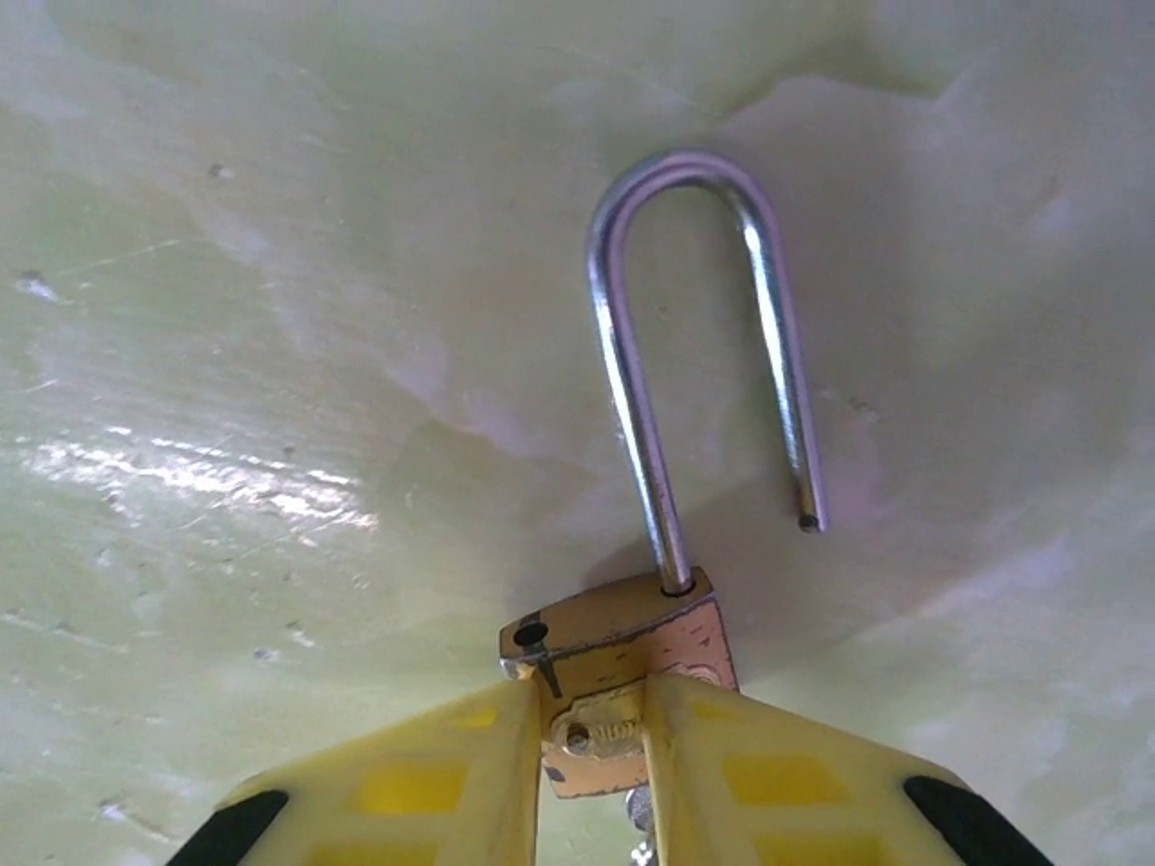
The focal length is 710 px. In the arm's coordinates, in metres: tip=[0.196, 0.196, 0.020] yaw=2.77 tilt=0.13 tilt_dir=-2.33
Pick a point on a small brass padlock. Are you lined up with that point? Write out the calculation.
Small brass padlock: pixel (596, 644)
Spot straight below the gripper: (595, 700)
Gap right in the image ≈ 0.001 m
Gap up in the image ≈ 0.008 m
Image right, in the arm's axes = (cos(yaw), sin(yaw)) = (cos(2.77), sin(2.77)) = (-0.932, 0.363)
Image up, in the arm's axes = (-sin(yaw), cos(yaw)) = (-0.363, -0.932)
Move = gap right × image right + gap up × image up = 0.001 × (-0.932, 0.363) + 0.008 × (-0.363, -0.932) = (-0.004, -0.007) m
New position = tip + move = (0.196, 0.196) + (-0.004, -0.007) = (0.192, 0.189) m
Distance to move = √((-0.004)² + (-0.007)²) = 0.008 m
Lined up (within 0.02 m)? 0.008 < 0.02, so yes
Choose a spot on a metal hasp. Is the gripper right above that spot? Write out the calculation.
Metal hasp: pixel (672, 170)
Spot straight below the gripper: (595, 700)
Gap right in the image ≈ 0.012 m
Gap up in the image ≈ 0.067 m
Image right, in the arm's axes = (cos(yaw), sin(yaw)) = (cos(2.77), sin(2.77)) = (-0.932, 0.363)
Image up, in the arm's axes = (-sin(yaw), cos(yaw)) = (-0.363, -0.932)
Move = gap right × image right + gap up × image up = 0.012 × (-0.932, 0.363) + 0.067 × (-0.363, -0.932) = (-0.036, -0.058) m
New position = tip + move = (0.196, 0.196) + (-0.036, -0.058) = (0.160, 0.138) m
Distance to move = √((-0.036)² + (-0.058)²) = 0.068 m
Lined up (within 0.02 m)? 0.068 ≥ 0.02, so no
